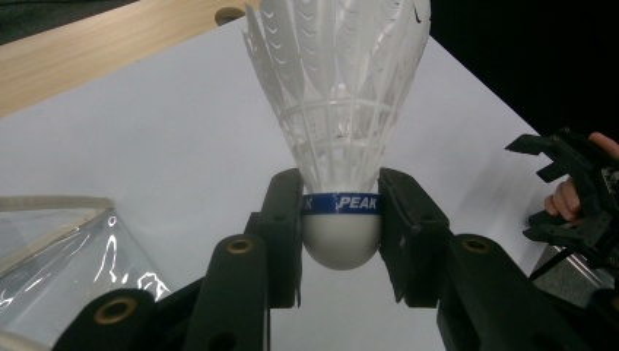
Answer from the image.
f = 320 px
The actual distance between pixel (x=117, y=247) and pixel (x=469, y=97) is close to 49.5 cm.
Between pixel (x=354, y=329) and pixel (x=469, y=97), the nearer to the camera turns out to be pixel (x=354, y=329).
Pixel (x=354, y=329) lies at a distance from pixel (x=542, y=252) of about 27.8 cm.
The camera sees pixel (x=73, y=231) at a depth of 27.9 cm.
